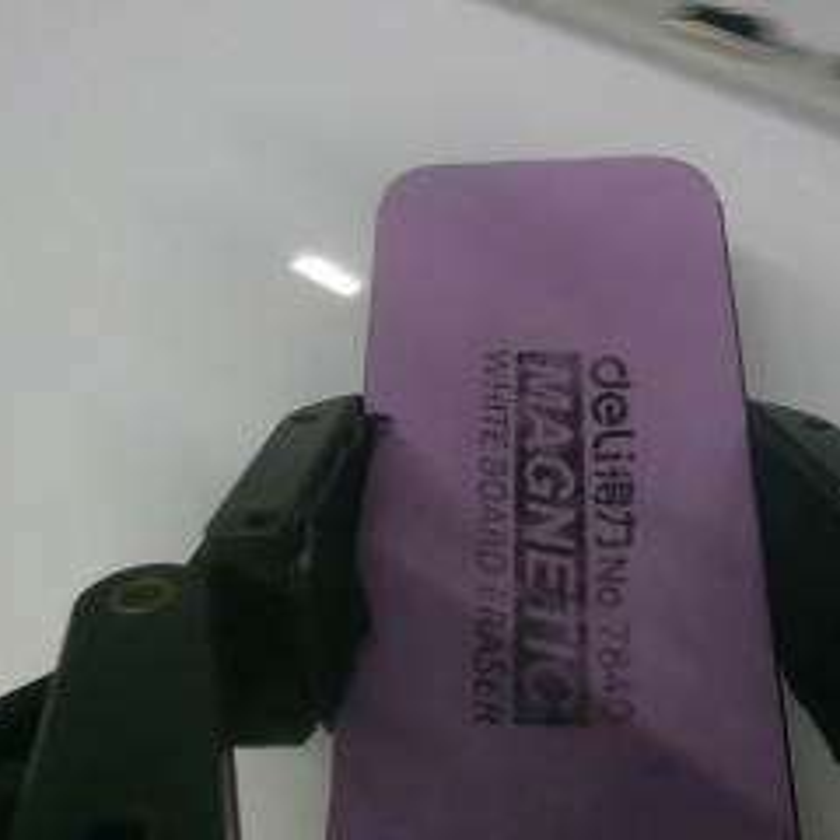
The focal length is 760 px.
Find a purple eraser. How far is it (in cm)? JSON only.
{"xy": [561, 712], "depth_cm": 7.5}
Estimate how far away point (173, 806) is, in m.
0.046
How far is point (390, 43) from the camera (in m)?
0.161
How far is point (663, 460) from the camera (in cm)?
8.3
